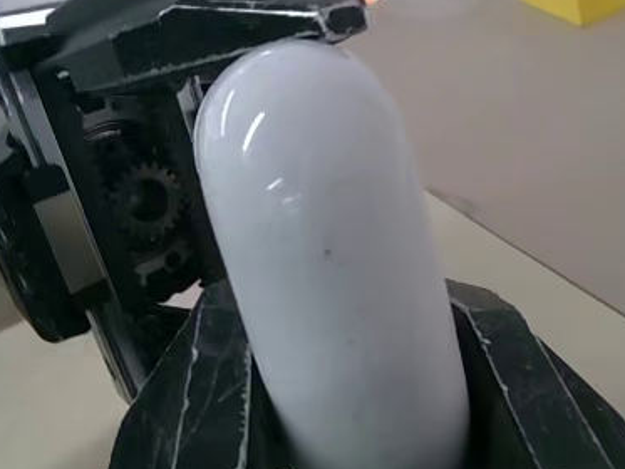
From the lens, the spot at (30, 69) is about 13 cm away.
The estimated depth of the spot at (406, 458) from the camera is 6 cm.
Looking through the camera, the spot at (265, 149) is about 6 cm away.
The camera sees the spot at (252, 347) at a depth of 7 cm.
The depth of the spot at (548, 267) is 32 cm.
